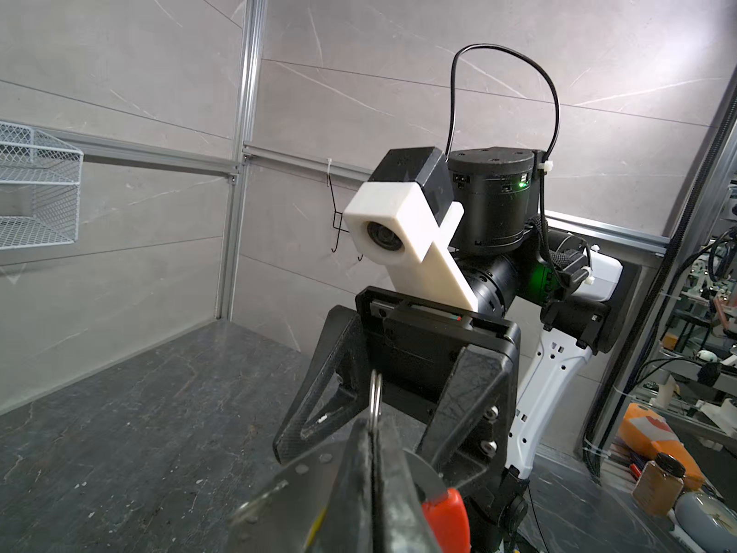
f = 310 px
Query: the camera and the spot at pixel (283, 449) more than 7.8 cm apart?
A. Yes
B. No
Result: A
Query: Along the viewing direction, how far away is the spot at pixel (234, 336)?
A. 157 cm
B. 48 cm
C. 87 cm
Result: C
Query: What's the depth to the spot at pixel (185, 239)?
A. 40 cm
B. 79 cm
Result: B
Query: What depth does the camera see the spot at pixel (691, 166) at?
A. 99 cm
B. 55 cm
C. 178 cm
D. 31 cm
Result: B
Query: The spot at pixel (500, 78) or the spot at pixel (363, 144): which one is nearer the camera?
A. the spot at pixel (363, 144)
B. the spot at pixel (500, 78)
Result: B
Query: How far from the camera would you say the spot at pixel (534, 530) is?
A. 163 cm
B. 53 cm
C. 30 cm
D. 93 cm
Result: B
